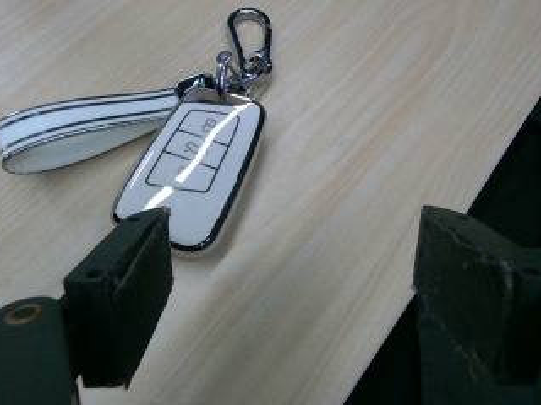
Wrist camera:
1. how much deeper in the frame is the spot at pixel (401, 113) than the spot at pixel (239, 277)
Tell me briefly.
1.2 inches farther.
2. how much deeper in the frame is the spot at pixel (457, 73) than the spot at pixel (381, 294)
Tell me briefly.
1.5 inches farther.
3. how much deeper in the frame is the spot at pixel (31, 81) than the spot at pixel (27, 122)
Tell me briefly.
1.3 inches farther.
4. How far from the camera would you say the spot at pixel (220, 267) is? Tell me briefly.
Looks like 5.5 inches.
